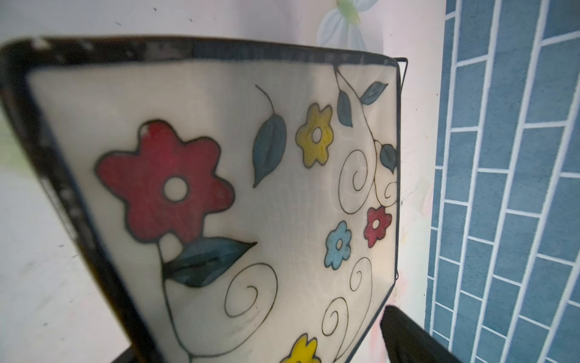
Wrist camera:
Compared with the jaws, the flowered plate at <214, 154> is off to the left.
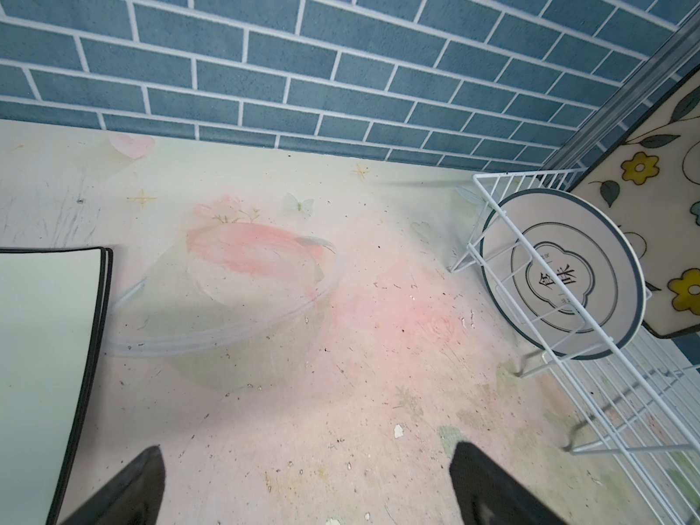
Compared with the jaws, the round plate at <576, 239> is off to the right.
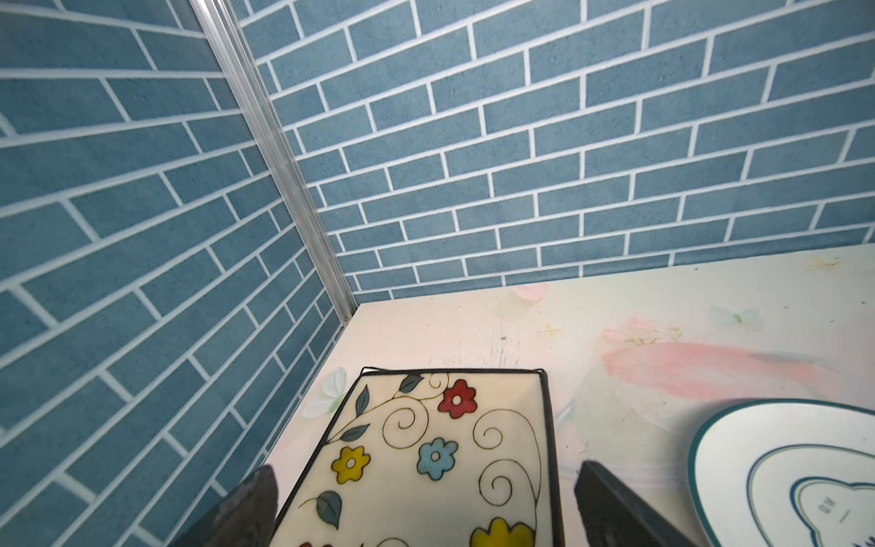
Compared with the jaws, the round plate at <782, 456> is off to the right.
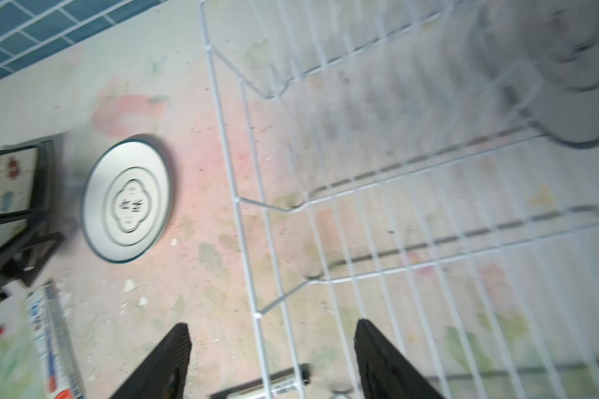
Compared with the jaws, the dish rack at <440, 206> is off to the right.
